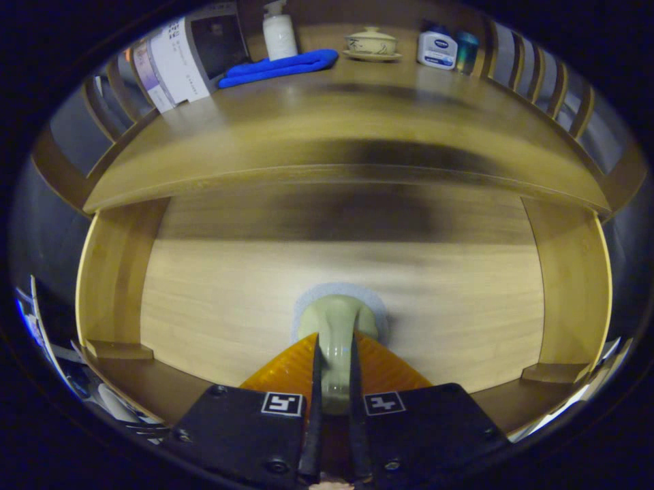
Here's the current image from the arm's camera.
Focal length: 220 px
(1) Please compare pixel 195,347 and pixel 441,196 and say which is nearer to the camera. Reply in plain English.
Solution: Comparing how far pixel 195,347 and pixel 441,196 are from the camera, the nearer is pixel 195,347.
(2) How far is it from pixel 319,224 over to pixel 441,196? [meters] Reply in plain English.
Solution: Measured in 3D, the distance from pixel 319,224 to pixel 441,196 is 0.141 meters.
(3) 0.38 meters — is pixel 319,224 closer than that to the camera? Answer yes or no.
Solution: yes
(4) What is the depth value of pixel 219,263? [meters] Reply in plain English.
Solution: The z-distance from the camera to pixel 219,263 is 0.208 meters.
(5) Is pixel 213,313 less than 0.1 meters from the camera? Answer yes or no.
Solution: no
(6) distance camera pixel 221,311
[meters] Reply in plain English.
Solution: In this image, the depth of pixel 221,311 is roughly 0.185 meters.
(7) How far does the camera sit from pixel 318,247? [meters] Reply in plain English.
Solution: The camera is separated from pixel 318,247 by 0.204 meters.
